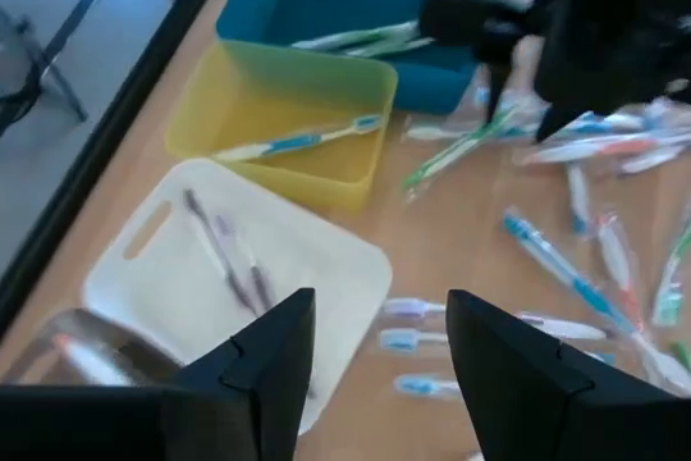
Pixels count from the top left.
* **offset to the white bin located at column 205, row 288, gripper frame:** Left: 13.2 cm, down: 11.5 cm and forward: 23.1 cm.
